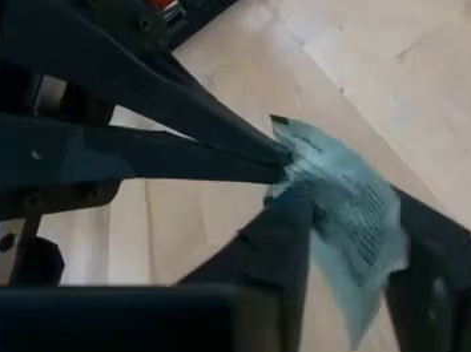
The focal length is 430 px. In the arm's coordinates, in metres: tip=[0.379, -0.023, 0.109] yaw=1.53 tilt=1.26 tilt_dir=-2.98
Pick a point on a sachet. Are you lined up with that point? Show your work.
Sachet: pixel (345, 209)
Going straight down, the gripper lands at: (337, 196)
Gap right in the picture ~ 0.004 m
Gap up in the picture ~ -0.009 m
Picture right, in the arm's axes = (cos(yaw), sin(yaw)) = (cos(1.53), sin(1.53)) = (0.041, 0.999)
Picture up, in the arm's axes = (-sin(yaw), cos(yaw)) = (-0.999, 0.041)
Move = gap right * picture right + gap up * picture up = 0.004 * (0.041, 0.999) + (-0.009) * (-0.999, 0.041) = (0.009, 0.004) m
Target = tip + move = (0.379, -0.023) + (0.009, 0.004) = (0.388, -0.019) m
Length of the move = sqrt(0.009**2 + 0.004**2) = 0.010 m
Lined up (within 0.02 m)? 0.010 < 0.02, so yes
